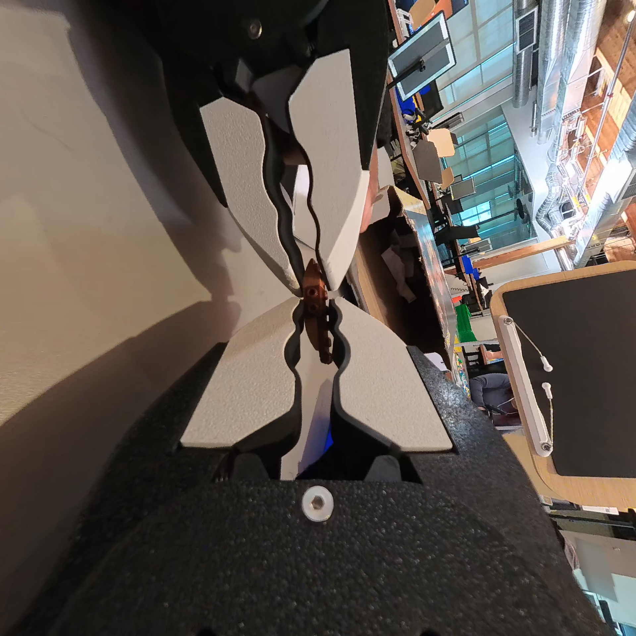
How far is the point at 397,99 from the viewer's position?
7.302ft

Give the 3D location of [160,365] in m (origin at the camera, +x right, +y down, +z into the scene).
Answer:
(-0.080, 0.024, 0.136)

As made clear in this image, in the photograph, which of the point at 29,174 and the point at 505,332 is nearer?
the point at 29,174

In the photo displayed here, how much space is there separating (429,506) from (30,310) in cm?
14.6

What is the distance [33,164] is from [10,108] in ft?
0.078

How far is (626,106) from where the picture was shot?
3509 mm

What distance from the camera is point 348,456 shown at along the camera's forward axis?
0.076 metres

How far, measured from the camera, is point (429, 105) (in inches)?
125.24

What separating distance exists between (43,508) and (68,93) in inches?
7.15

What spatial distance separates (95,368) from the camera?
4.50 inches

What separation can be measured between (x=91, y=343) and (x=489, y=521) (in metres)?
0.148

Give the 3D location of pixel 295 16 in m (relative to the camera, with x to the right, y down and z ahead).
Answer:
(-0.008, -0.107, 0.095)

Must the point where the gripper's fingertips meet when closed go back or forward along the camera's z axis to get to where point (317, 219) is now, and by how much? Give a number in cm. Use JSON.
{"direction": "back", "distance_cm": 2.5}

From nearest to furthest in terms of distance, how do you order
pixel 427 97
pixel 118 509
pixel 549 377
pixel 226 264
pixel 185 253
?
pixel 118 509, pixel 185 253, pixel 226 264, pixel 549 377, pixel 427 97

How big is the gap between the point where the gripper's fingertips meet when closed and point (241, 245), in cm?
9.5

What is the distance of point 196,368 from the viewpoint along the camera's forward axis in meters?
0.084

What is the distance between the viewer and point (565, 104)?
4.442 metres

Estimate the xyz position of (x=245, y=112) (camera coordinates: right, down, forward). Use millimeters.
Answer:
(-31, -87, 113)

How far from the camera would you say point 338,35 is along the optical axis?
0.097 meters

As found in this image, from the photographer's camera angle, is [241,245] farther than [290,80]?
Yes

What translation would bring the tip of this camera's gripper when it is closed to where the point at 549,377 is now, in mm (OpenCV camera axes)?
(360, 101, 270)

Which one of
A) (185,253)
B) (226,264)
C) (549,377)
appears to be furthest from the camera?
(549,377)

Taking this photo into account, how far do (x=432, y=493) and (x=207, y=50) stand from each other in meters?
0.162

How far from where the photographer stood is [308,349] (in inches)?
9.56

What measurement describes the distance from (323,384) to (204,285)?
14.0 cm

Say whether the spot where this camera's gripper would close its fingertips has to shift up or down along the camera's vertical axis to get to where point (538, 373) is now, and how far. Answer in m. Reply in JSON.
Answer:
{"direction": "down", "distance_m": 0.096}
